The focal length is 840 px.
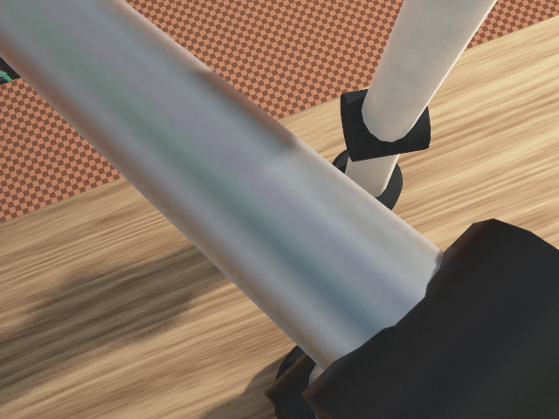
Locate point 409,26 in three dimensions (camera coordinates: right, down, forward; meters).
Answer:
(0.071, -0.101, 0.460)

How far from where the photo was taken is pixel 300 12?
6.487 ft

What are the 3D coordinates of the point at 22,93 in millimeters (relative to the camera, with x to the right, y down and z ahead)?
(-591, -266, 1920)

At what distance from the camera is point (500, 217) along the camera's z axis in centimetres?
85.9

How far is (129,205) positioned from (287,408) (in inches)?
11.91

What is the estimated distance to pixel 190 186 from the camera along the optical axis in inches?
15.10

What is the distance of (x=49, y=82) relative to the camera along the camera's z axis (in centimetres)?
45.0

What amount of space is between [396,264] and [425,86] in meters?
0.220

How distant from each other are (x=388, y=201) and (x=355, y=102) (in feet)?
0.615

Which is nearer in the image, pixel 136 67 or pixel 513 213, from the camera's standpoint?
pixel 136 67

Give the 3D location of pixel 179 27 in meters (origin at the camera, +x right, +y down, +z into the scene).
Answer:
(-0.235, -0.429, 1.966)

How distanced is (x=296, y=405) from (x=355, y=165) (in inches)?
8.77

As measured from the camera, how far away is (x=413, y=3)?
438 millimetres

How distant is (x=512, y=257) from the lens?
315 mm

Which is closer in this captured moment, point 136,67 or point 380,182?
point 136,67

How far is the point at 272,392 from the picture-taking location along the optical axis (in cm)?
68.6

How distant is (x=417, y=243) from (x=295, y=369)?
365 mm

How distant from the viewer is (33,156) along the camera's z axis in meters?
1.878

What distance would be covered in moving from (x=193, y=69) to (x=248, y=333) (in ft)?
1.478

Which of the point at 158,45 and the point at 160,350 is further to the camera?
the point at 160,350

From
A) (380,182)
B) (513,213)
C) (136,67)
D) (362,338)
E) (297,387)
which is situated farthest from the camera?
(513,213)

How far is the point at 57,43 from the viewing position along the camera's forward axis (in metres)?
0.443

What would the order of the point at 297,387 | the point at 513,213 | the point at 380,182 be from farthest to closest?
1. the point at 513,213
2. the point at 380,182
3. the point at 297,387
